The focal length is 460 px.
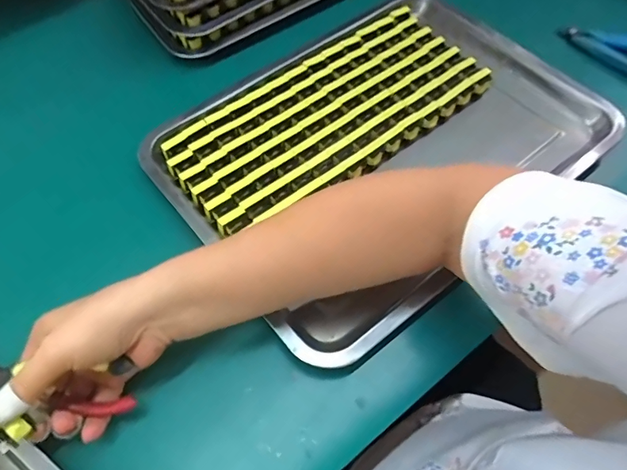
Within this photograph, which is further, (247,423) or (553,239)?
(247,423)

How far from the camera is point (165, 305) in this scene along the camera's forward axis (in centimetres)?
28.9

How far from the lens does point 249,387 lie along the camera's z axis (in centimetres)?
33.5

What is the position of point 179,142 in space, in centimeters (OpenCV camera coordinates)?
(-12.7, -8.7, 43.1)

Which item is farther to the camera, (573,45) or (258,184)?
(573,45)

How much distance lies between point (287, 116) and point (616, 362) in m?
0.338

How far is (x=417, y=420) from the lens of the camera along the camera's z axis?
0.453 m

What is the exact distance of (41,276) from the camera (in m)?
0.562

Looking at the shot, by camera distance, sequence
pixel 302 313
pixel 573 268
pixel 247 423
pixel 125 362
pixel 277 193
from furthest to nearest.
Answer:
pixel 277 193 > pixel 302 313 > pixel 247 423 > pixel 125 362 > pixel 573 268

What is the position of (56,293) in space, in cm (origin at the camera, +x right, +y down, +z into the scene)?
(-33.0, 7.5, 56.3)

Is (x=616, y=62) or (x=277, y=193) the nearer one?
(x=277, y=193)

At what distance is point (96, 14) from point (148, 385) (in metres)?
0.538

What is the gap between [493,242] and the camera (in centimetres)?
27.1

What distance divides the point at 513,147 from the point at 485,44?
125 mm

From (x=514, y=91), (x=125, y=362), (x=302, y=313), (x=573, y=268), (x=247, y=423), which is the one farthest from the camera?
(x=514, y=91)

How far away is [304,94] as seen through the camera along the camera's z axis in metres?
0.474

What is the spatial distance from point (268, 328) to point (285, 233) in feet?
0.269

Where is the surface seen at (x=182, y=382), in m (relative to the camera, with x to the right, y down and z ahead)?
(-0.099, 0.111, 0.334)

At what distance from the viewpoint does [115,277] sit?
59.6 centimetres

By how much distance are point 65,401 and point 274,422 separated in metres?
0.147

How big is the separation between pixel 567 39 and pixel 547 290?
426 millimetres

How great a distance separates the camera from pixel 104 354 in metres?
0.270

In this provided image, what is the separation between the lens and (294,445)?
1.048ft
